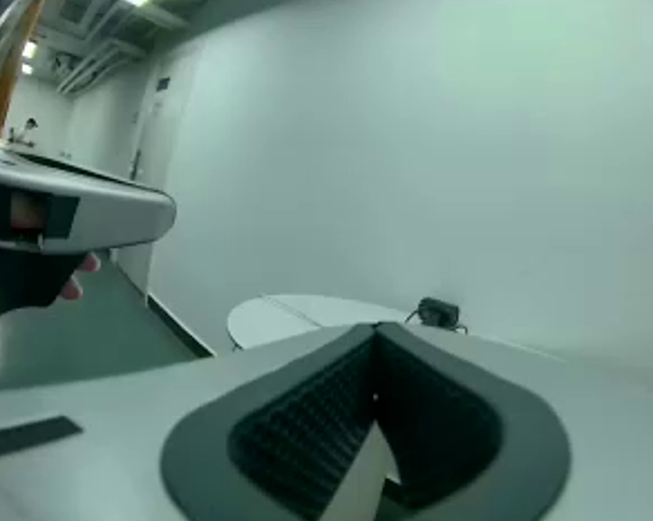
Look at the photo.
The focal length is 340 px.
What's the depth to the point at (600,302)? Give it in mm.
787 mm.
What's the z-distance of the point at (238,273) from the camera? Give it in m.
1.830 m.
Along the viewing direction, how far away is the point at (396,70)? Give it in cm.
117.6 cm.
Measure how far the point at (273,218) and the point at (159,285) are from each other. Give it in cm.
134.9 cm.
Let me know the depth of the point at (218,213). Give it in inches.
78.0 in.
